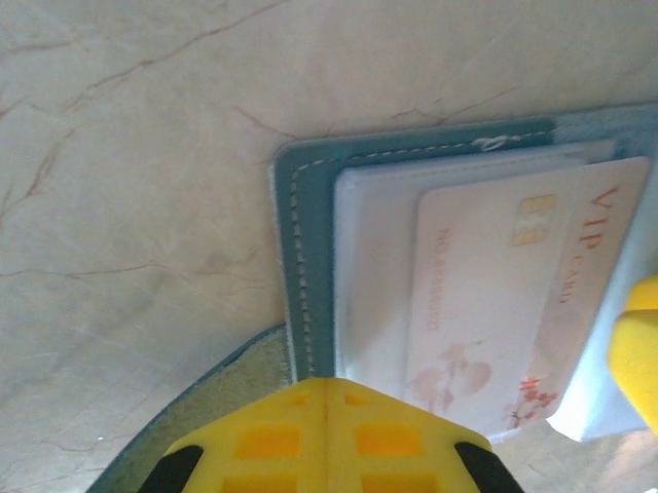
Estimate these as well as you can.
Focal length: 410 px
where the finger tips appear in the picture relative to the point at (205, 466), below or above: Above.
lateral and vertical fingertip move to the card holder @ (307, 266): 0.00 m left, then 0.03 m up.
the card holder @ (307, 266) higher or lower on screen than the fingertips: Higher.
